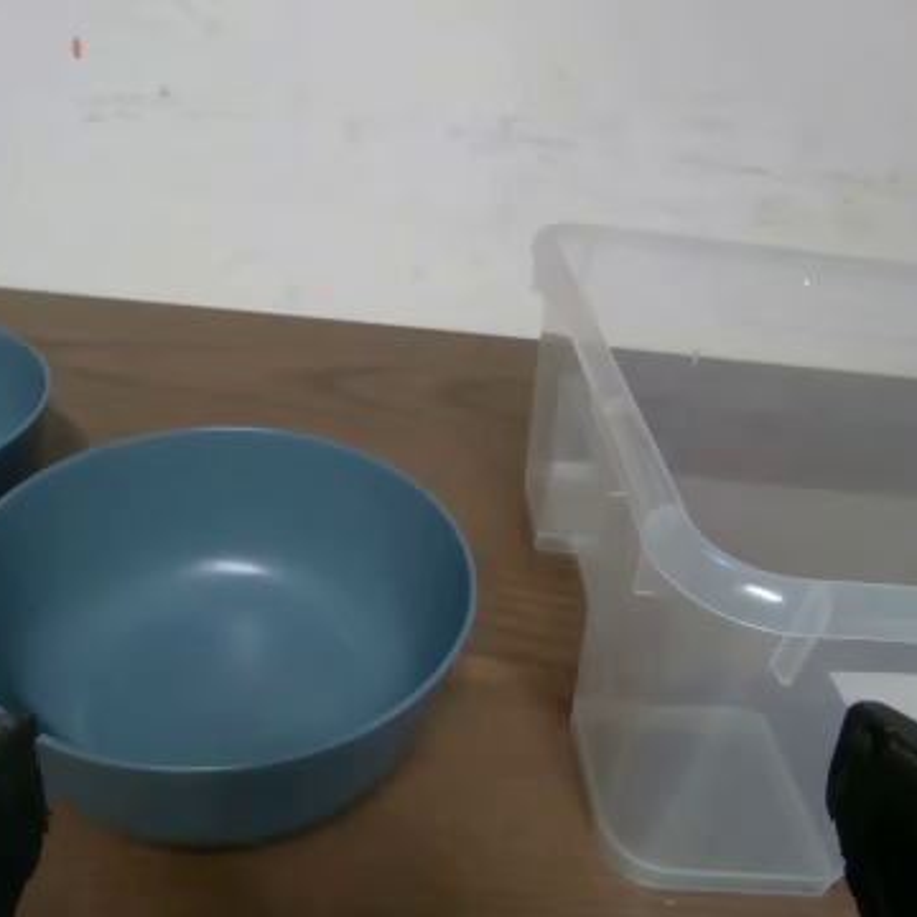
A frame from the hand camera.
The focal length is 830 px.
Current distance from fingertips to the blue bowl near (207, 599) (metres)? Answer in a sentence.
The straight-line distance between the gripper tips and the blue bowl near (207, 599) is 0.264 meters.

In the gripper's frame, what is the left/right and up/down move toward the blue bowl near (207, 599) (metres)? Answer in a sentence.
The alignment correction needed for the blue bowl near (207, 599) in the end effector's frame is 0.089 meters to the left and 0.130 meters down.

